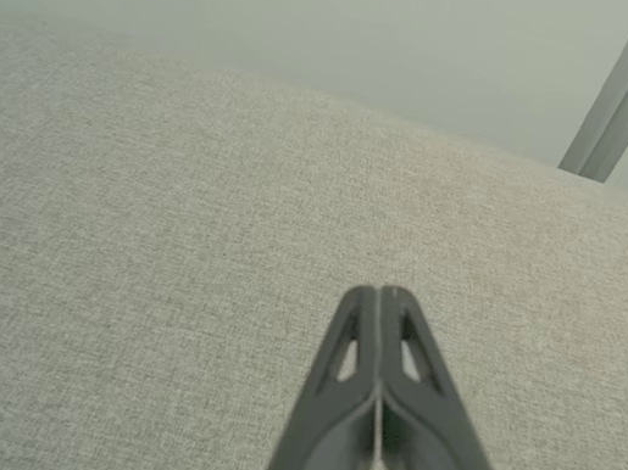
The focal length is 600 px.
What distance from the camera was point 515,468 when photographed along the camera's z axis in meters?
0.209

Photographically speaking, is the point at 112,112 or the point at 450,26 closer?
the point at 112,112

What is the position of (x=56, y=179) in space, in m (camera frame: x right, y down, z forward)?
(-0.117, -0.026, 0.283)

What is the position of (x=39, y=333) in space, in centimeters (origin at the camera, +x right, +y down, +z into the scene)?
(-9.6, 3.4, 21.3)

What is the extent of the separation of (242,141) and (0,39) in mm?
187

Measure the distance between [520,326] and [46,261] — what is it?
0.208 m

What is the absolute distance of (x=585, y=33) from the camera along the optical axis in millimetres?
683

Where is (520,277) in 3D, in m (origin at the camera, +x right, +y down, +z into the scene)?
(0.110, 0.021, 0.304)

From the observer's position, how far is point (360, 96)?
76.9 cm

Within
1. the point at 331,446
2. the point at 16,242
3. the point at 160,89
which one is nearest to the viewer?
the point at 331,446

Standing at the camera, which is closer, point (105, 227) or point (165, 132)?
point (105, 227)

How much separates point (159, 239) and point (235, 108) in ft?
0.492

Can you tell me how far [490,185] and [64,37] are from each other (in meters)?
0.312

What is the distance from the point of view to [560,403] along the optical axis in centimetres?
23.7

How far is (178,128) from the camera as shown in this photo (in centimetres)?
34.6

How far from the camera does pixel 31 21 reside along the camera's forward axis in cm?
44.7

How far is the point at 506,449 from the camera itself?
214 millimetres

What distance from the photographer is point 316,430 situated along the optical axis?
7.2 cm

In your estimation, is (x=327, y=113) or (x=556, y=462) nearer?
(x=556, y=462)

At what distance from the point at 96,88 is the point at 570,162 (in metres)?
0.623

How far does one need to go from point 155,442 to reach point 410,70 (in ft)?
2.093

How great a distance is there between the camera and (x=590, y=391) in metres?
0.247

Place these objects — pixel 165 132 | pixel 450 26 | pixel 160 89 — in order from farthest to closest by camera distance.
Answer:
pixel 450 26
pixel 160 89
pixel 165 132
